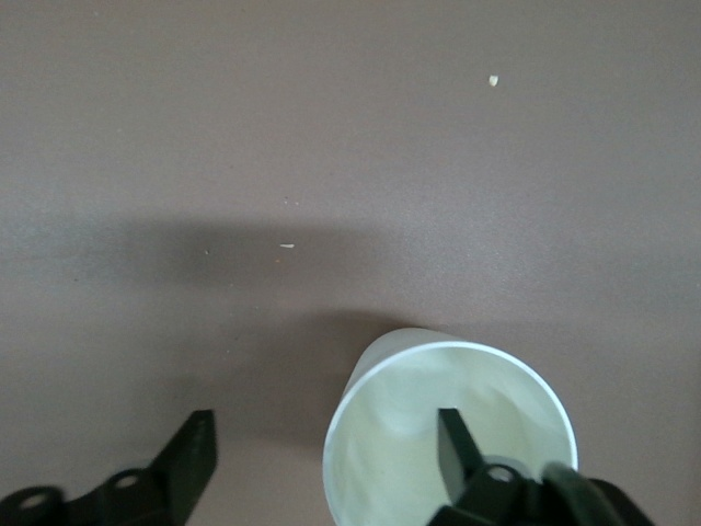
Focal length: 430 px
What distance is the surface at (319, 246) from the camera at? Roughly is fine. Answer in a sentence.
In this image, the depth of the surface at (319, 246) is roughly 206 mm.

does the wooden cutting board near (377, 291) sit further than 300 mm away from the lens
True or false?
I don't see the wooden cutting board anywhere in the frame.

What is the Euclidean distance between the surface at (354, 491) and the surface at (12, 328)? Roughly is fine. Answer in a sentence.
The vector from the surface at (354, 491) to the surface at (12, 328) has a length of 181 mm.

